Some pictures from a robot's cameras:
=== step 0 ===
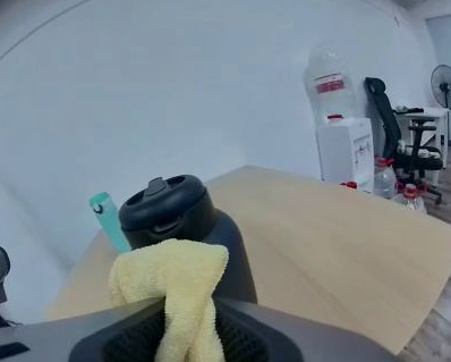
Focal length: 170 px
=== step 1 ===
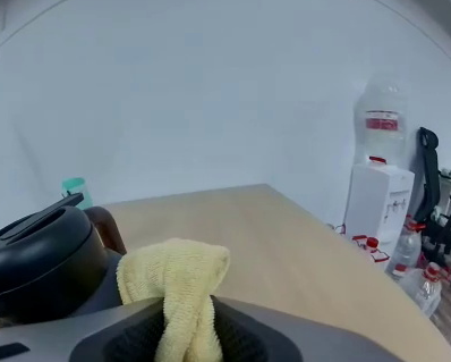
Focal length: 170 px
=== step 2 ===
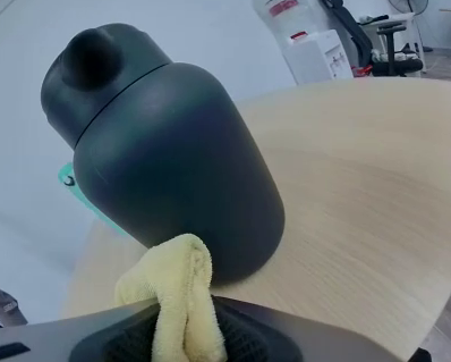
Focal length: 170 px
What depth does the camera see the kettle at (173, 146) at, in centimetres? Looking through the camera, the kettle at (173, 146) is about 8.7 centimeters away.
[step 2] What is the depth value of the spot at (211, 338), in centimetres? From the lens, the spot at (211, 338) is about 7.4 centimeters away.
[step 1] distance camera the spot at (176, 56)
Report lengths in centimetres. Seen from the camera, the spot at (176, 56) lies at a depth of 82.9 centimeters.
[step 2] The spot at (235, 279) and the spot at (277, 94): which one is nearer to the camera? Looking at the spot at (235, 279) and the spot at (277, 94), the camera sits closer to the spot at (235, 279).
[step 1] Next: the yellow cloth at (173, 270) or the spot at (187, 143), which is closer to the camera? Weighing the yellow cloth at (173, 270) against the spot at (187, 143) for camera distance, the nearer is the yellow cloth at (173, 270).
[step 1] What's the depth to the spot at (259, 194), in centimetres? Measured from the camera, the spot at (259, 194) is 82.6 centimeters away.
